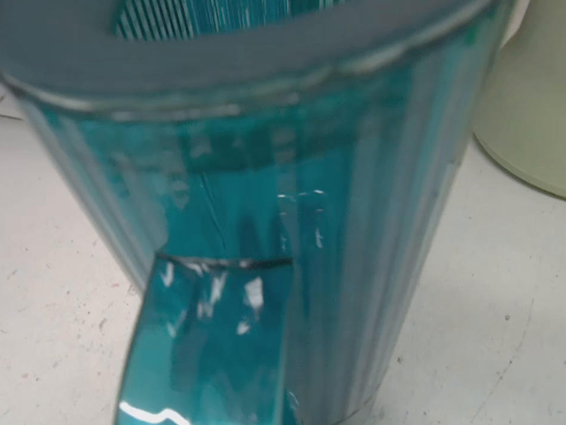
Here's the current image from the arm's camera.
- Estimate the camera's range to the point at (x=121, y=308). I need it in inches. Number only.
= 8.7
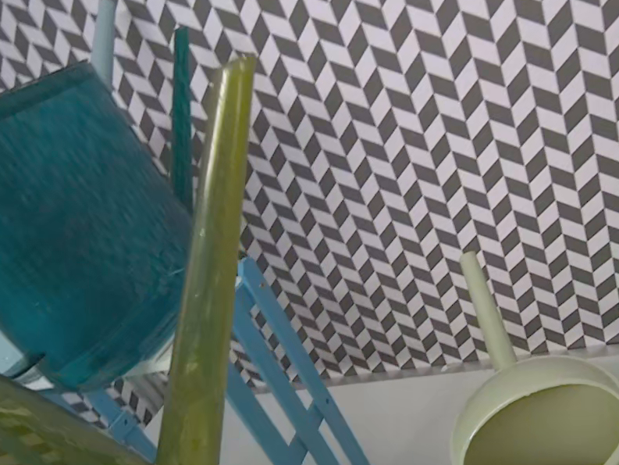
- Estimate the camera's range to the dark teal container at (x=28, y=237). I need it in inches. Number only.
= 16.1
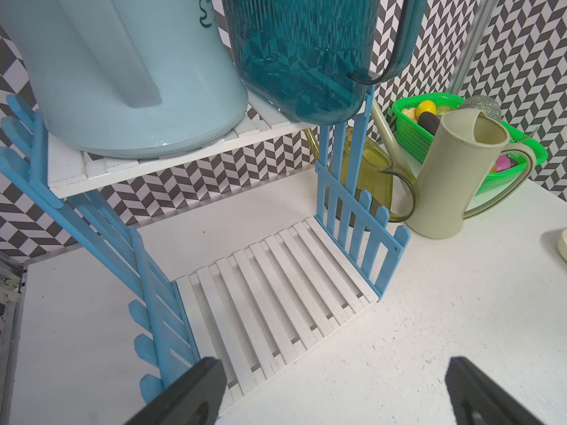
- Estimate the camera's range to the dark teal container at (x=293, y=55). I need it in inches. Number only.
= 7.3
